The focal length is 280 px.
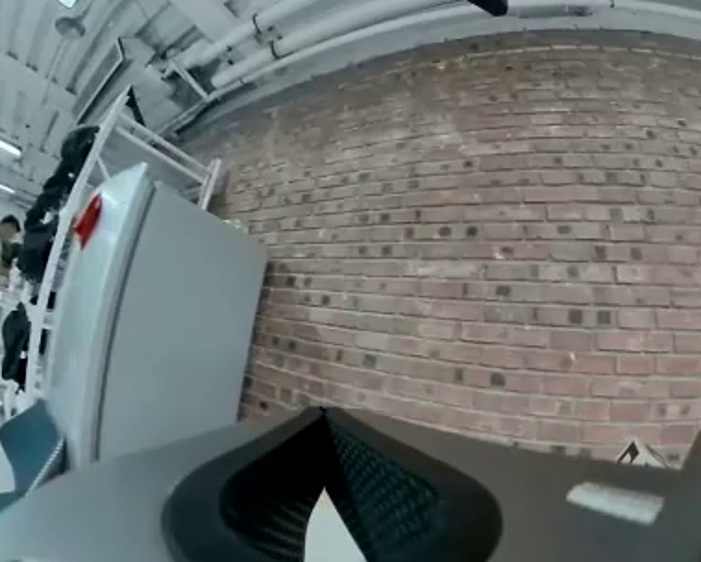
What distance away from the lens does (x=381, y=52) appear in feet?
3.728

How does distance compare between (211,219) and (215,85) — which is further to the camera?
(215,85)

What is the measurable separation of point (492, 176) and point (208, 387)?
1087 mm

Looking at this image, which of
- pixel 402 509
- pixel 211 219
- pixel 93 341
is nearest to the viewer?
pixel 402 509

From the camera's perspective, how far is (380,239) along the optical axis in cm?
90.2

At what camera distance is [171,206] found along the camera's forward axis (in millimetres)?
619

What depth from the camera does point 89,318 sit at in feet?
1.559

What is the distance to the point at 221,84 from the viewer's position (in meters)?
1.284

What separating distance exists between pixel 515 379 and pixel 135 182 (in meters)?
1.049

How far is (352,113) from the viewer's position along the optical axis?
1101mm

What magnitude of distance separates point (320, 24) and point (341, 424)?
148.5 cm

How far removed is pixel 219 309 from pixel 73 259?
51.4 centimetres

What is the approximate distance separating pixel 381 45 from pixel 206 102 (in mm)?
1129

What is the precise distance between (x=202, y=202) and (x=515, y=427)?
150.6cm

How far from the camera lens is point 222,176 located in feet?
4.542

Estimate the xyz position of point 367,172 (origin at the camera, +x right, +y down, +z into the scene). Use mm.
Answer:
(66, -397, 991)

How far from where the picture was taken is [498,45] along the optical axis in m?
0.893

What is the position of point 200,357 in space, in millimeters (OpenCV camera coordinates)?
(-432, 228, 732)

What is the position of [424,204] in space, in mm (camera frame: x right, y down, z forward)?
(238, -243, 868)

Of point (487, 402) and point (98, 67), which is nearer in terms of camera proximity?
point (487, 402)

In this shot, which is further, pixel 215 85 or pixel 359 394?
pixel 215 85

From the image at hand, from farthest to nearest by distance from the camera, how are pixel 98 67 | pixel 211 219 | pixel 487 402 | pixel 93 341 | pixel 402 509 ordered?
pixel 98 67, pixel 211 219, pixel 487 402, pixel 93 341, pixel 402 509

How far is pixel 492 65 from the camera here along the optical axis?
88.1 cm
